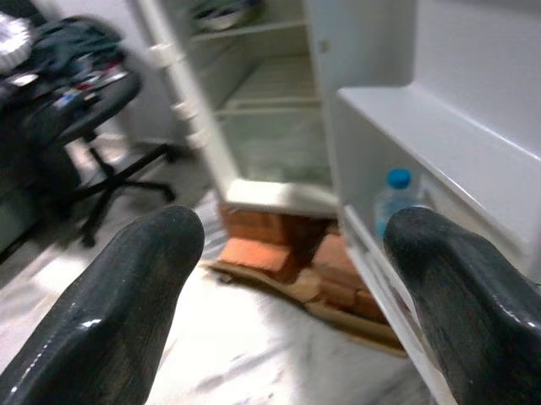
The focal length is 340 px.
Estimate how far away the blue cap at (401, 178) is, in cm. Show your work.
Real size ≈ 3.2 cm
Edges: (387, 178), (410, 178)
Apparent size = 410 − 387 = 23 px
Distance from the camera = focal length × real size / apparent size = 340 × 3.2 / 23 = 47.3 cm
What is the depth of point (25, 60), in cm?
112.3
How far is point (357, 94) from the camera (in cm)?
51.1
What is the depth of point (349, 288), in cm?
81.9
